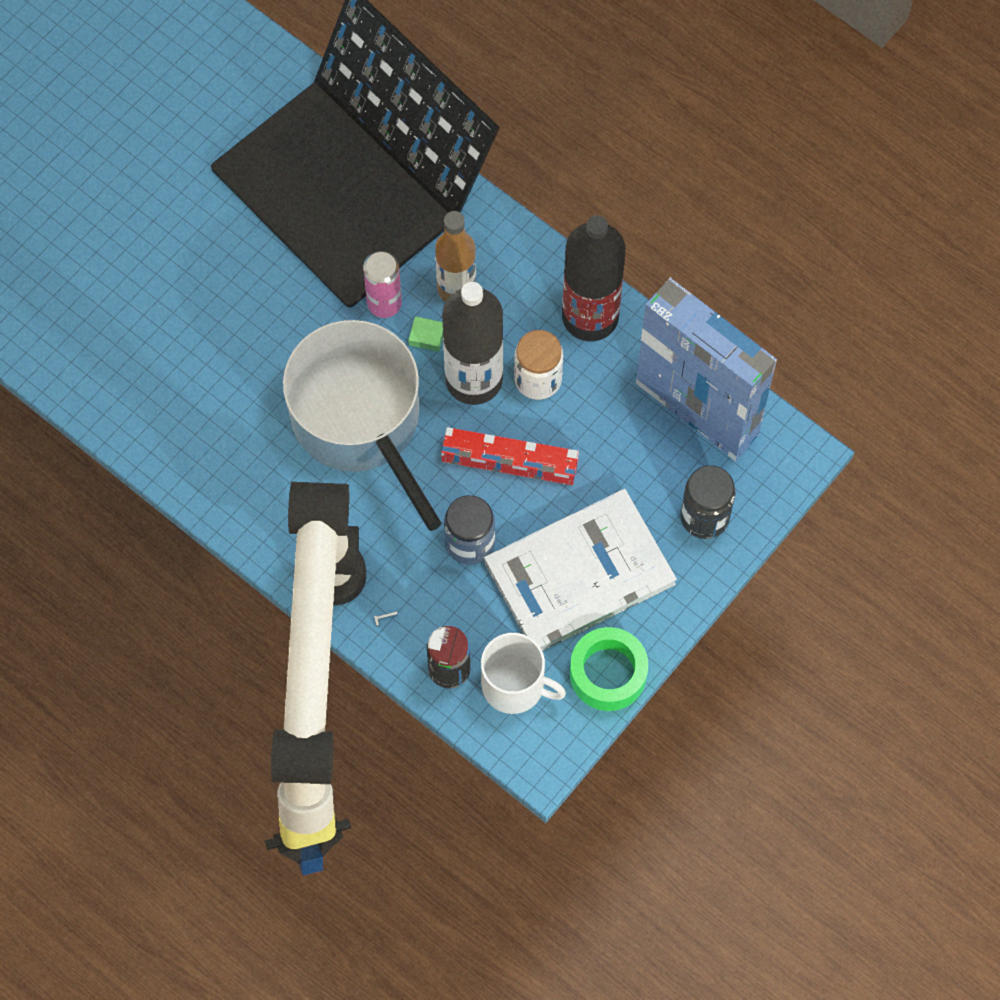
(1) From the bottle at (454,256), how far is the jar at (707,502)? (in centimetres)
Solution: It's about 53 centimetres.
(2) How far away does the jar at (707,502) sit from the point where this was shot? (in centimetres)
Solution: It's 391 centimetres away.
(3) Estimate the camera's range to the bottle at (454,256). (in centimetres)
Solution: Looks like 402 centimetres.
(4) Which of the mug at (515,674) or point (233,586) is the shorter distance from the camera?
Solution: Pretty sure it's the mug at (515,674).
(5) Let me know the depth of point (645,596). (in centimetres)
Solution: 398 centimetres from the camera.
